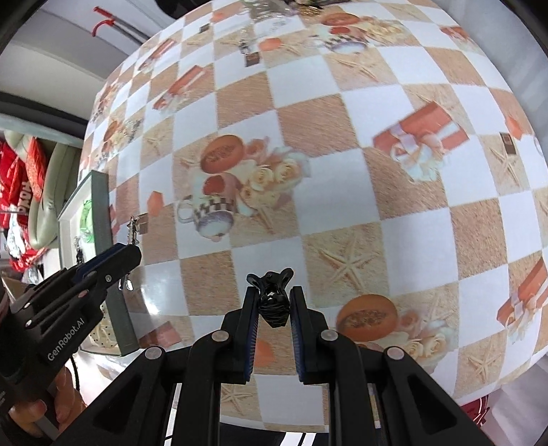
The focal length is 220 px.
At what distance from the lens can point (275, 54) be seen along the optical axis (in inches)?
8.19

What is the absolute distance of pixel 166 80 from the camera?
0.268 meters

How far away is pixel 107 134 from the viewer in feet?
1.025

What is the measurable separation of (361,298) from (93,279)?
0.198m

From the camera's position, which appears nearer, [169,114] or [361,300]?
[361,300]

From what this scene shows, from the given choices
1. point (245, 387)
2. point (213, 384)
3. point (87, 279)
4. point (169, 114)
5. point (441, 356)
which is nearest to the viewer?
point (213, 384)

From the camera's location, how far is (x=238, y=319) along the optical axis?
0.275 ft

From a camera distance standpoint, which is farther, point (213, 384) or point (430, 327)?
point (430, 327)

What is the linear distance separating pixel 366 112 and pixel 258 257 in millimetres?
165

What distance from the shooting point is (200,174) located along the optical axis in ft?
0.722

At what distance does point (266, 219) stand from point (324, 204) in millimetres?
52

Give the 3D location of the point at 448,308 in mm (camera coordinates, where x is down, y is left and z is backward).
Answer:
(68, -148, -132)

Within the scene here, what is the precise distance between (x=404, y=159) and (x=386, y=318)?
133 mm

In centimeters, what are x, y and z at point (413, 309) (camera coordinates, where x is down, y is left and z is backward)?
(6.9, -11.5, -14.4)

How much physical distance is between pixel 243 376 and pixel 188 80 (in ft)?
1.104

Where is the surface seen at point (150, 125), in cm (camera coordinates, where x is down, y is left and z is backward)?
(-14.6, 17.8, -26.3)

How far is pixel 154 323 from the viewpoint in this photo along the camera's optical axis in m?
0.228

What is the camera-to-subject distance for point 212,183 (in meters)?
0.214

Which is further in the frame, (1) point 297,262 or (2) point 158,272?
(2) point 158,272

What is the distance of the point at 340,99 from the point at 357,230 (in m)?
0.125

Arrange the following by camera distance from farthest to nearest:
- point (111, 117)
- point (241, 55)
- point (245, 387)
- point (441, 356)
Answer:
1. point (111, 117)
2. point (241, 55)
3. point (245, 387)
4. point (441, 356)

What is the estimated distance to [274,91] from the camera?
203 millimetres

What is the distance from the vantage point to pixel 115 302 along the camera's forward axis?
234 millimetres
